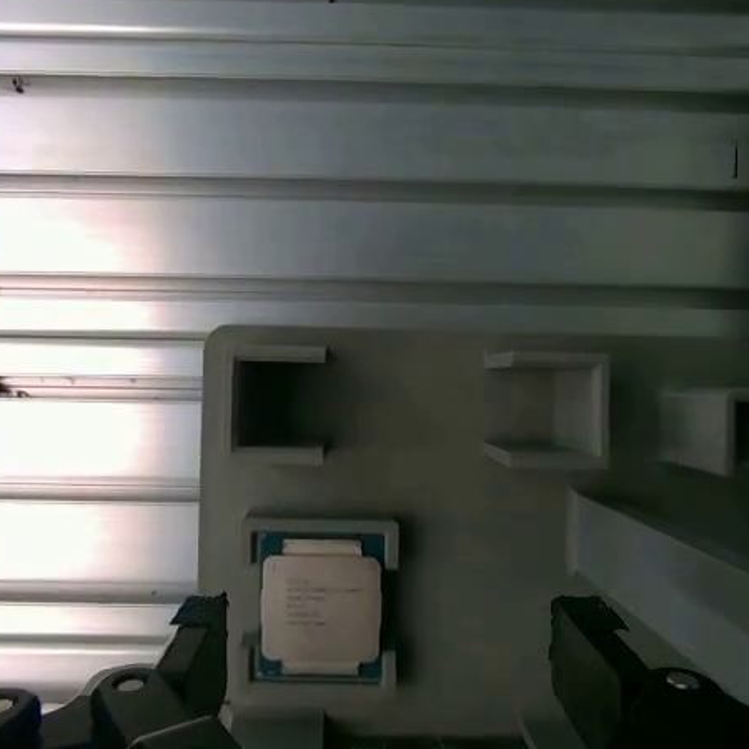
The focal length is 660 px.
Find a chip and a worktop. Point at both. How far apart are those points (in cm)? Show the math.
Chip: at (320, 611), depth ≈ 23.5 cm
Worktop: at (320, 233), depth ≈ 25.8 cm
Gap in the image plane ≈ 14.0 cm
Depth gap = 25.8 - 23.5 = 2.3 cm
Straight-line distance = sqrt(gap in the image plane^2 + depth gap^2) = sqrt(14.0^2 + 2.3^2) = 14.2 cm
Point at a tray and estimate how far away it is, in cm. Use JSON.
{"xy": [468, 501], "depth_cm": 25.2}
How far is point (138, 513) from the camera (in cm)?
25.6
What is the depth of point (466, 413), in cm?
25.3
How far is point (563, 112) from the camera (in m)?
0.261
